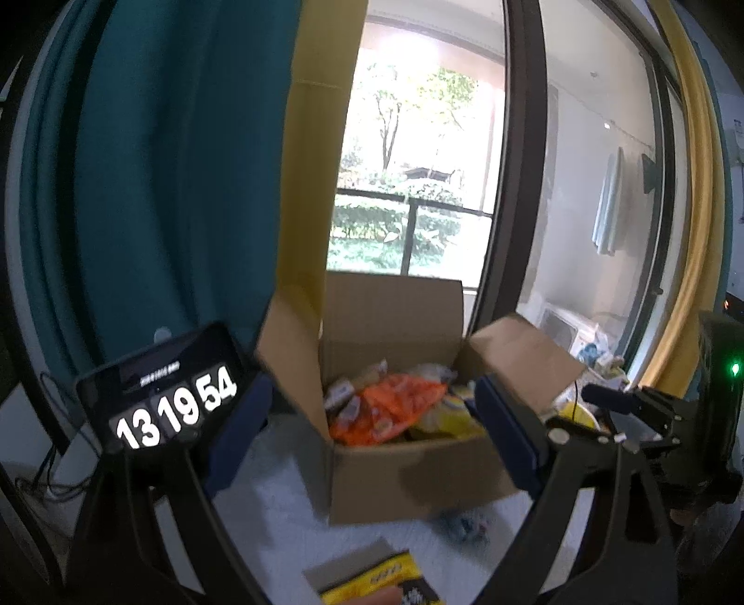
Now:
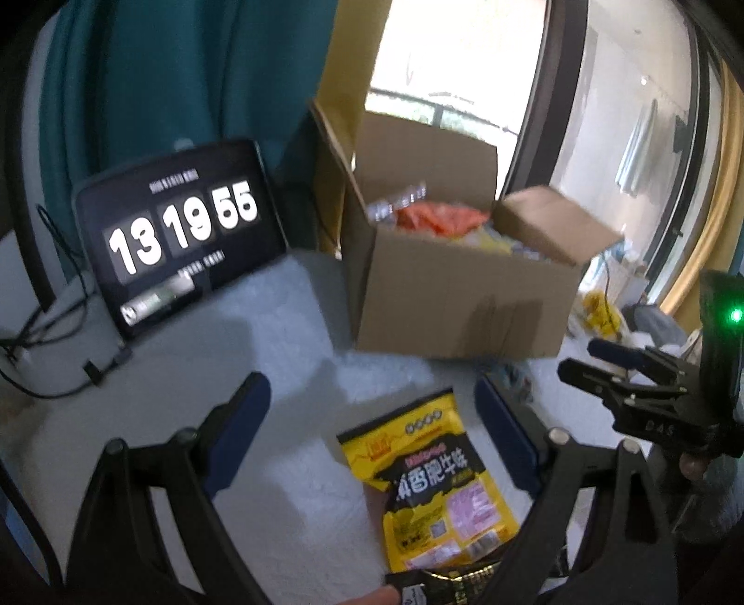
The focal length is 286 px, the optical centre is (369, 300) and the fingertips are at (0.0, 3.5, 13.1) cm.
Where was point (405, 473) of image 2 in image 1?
out of view
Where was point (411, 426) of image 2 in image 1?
[375, 578]
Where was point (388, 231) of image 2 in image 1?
[343, 453]
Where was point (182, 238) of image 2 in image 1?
[175, 424]
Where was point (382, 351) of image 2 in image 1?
[352, 523]
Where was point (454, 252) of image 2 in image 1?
[403, 457]
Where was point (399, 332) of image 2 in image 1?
[363, 512]
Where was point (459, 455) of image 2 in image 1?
[415, 593]
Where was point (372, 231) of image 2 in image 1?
[330, 450]
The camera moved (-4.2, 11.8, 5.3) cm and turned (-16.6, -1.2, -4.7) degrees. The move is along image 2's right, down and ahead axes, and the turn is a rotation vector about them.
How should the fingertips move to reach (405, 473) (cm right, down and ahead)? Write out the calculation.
Match in image 1: out of view, so can't triangulate
Depth by eye ≈ 16.8 cm
Right of the camera ≈ 2.5 cm
Down from the camera ≈ 11.8 cm
Offset = (right, down, depth) - fingertips = (2.5, 11.8, 16.8) - (0.0, 3.5, 13.1) = (2.5, 8.3, 3.7) cm
Between the fingers? no
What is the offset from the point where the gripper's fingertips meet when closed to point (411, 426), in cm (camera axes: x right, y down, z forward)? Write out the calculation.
Match in image 1: (375, 578)
Lens distortion: too large to triangulate
Depth by eye ≈ 20.4 cm
Right of the camera ≈ 3.3 cm
Down from the camera ≈ 9.7 cm
Offset = (right, down, depth) - fingertips = (3.3, 9.7, 20.4) - (0.0, 3.5, 13.1) = (3.3, 6.2, 7.3) cm
Between the fingers? no
